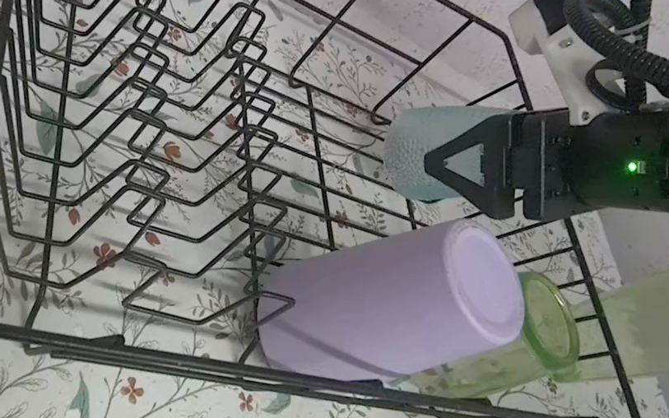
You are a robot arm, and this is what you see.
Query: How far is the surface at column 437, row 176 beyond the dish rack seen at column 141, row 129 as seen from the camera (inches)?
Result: 3.3 inches
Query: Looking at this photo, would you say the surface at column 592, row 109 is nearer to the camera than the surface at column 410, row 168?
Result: yep
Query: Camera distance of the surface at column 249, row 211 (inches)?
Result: 16.0 inches
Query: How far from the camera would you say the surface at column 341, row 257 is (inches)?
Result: 13.5 inches
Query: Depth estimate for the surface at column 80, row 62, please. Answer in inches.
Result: 14.5 inches
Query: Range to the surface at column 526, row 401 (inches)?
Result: 23.4 inches
